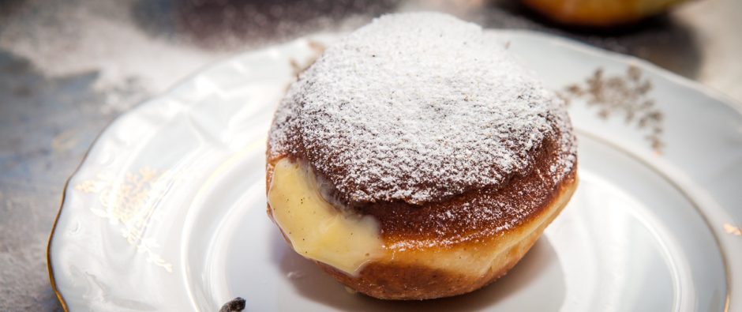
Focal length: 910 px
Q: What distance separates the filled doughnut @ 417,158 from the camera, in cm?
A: It's roughly 23.5 cm from the lens.
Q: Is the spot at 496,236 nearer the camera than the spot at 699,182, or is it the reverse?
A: The spot at 496,236, by the look of it.
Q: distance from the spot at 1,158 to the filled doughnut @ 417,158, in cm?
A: Around 17.0 cm.
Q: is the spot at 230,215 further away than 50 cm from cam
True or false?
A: false
